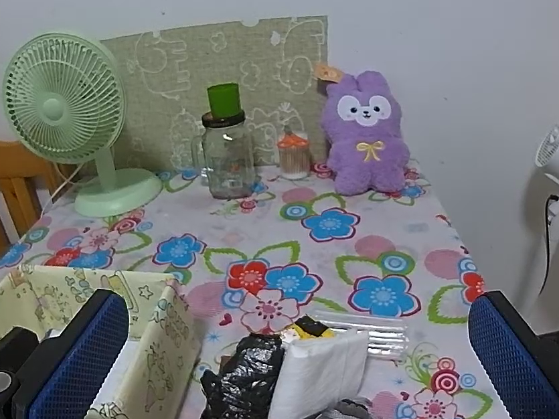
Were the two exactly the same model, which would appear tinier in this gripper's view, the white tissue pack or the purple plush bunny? the purple plush bunny
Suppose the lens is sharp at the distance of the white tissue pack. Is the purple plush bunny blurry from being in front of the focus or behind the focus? behind the focus
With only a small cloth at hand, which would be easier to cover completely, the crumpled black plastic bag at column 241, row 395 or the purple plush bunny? the crumpled black plastic bag
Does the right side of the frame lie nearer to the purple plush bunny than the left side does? yes
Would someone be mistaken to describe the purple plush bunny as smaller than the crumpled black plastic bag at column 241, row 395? yes
